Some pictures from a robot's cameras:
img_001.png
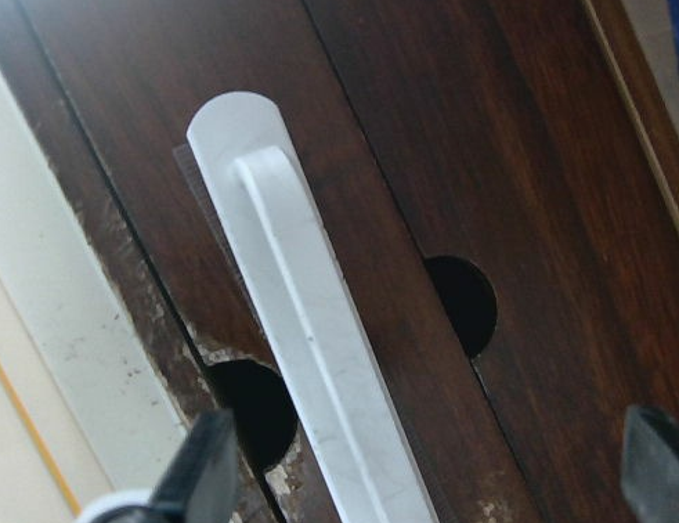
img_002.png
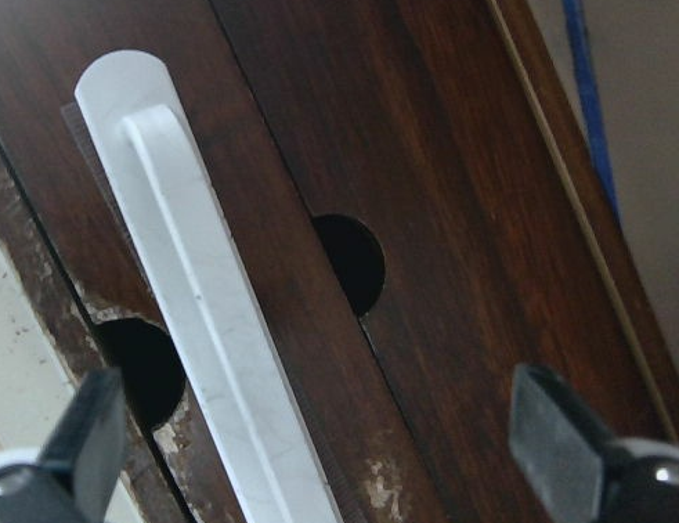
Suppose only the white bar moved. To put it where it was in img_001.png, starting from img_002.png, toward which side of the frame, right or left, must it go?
right
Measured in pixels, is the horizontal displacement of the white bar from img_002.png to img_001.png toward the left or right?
right
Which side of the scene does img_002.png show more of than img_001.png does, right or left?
right
